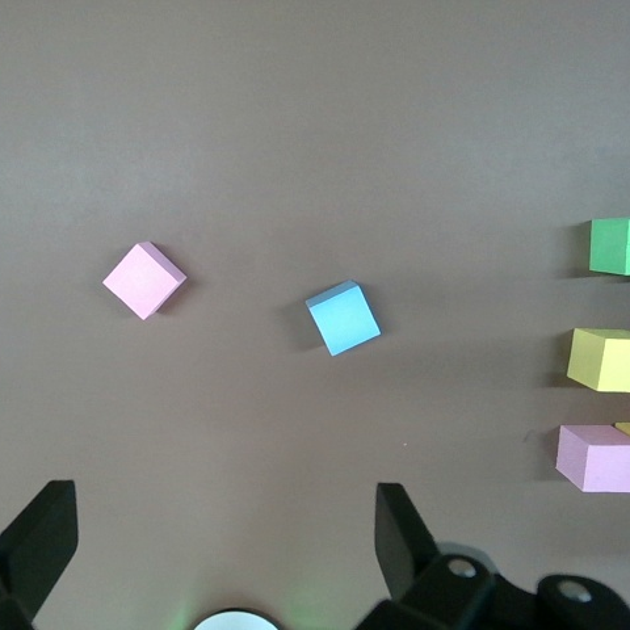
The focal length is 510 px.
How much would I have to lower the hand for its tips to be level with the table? About 46.6cm
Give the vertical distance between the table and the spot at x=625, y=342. About 6.9cm
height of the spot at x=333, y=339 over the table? About 6.3cm
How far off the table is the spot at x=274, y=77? About 0.0cm
